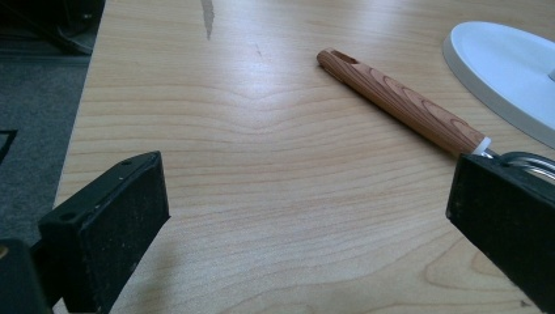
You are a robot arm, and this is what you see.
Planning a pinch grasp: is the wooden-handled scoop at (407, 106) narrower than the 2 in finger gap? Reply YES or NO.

YES

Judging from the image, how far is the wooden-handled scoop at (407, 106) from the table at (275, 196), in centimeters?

approx 10.6 cm

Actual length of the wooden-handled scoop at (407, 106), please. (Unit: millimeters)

Roughly 117 mm.

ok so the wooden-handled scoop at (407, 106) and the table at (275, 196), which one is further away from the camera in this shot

Looks like the wooden-handled scoop.

